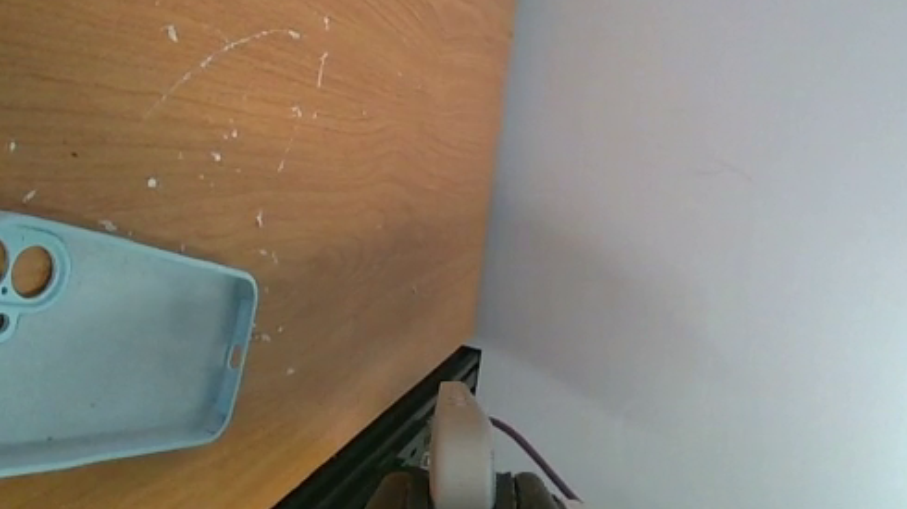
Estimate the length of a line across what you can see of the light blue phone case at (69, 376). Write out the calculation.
Actual span ≈ 7.8 cm
Edge pixels: (47, 470), (104, 234)
Span in the image = √((104 - 47)² + (470 - 234)²) = 243 px
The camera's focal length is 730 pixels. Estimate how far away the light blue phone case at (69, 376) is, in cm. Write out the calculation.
Depth = focal length · actual span / span in the image = 730 · 7.8 / 243 = 23.4 cm
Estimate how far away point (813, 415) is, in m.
0.765
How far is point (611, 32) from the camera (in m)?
0.786
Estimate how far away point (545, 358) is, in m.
0.840
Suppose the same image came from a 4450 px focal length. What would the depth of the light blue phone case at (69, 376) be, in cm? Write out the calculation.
Depth = focal length · actual span / span in the image = 4450 · 7.8 / 243 = 142.8 cm
